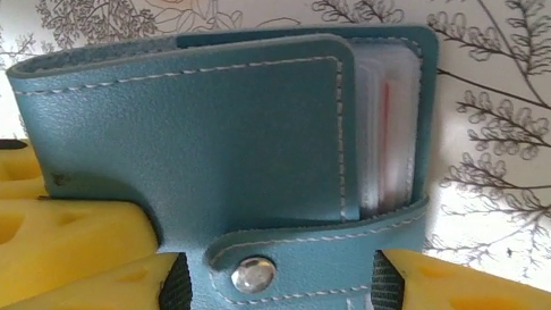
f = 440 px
Query: If the credit cards seen at [387, 127] and the metal snap seen at [253, 275] were both pushed leftward across the camera's view, which of the metal snap seen at [253, 275] or the credit cards seen at [387, 127] would be in the lead?
Result: the metal snap
Query: If you spun the picture half a turn, which of the metal snap seen at [253, 275] or the credit cards seen at [387, 127] would sit lower in the frame?
Result: the credit cards
Query: Cropping in from just one edge, from which edge, top or bottom, would the metal snap seen at [253, 275] survive longer than the credit cards seen at [387, 127]?
Result: top
